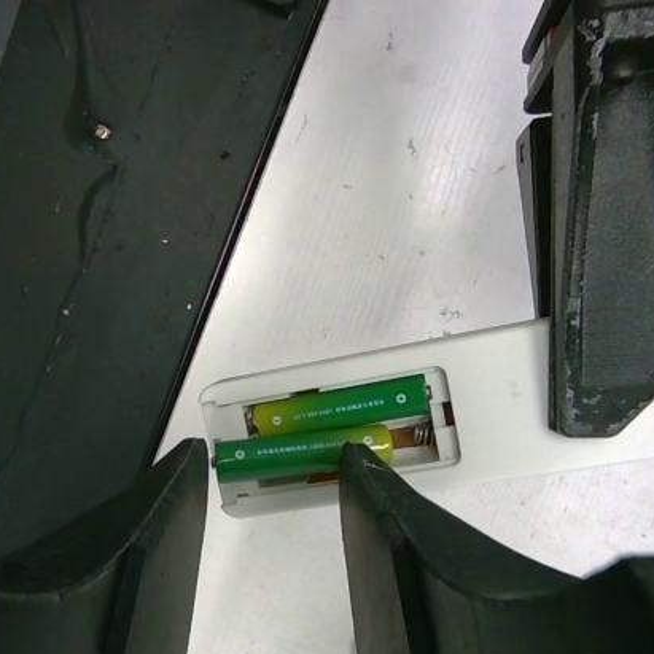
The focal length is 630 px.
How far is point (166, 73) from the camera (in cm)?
30.9
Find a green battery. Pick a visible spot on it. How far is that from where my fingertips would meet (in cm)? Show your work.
Where the fingertips would meet: at (270, 458), depth ≈ 14.9 cm
Green battery: at (393, 398), depth ≈ 14.7 cm
Ahead = object depth − fingertip depth = 14.7 − 14.9 = -0.2 cm
Right of the fingertips ≈ 2.9 cm
Down from the fingertips ≈ -1.4 cm
Distance = √(ahead² + right² + down²) = √((-0.2)² + 2.9² + (-1.4)²) = 3.2 cm
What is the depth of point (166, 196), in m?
0.314
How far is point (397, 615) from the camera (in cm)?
7.8
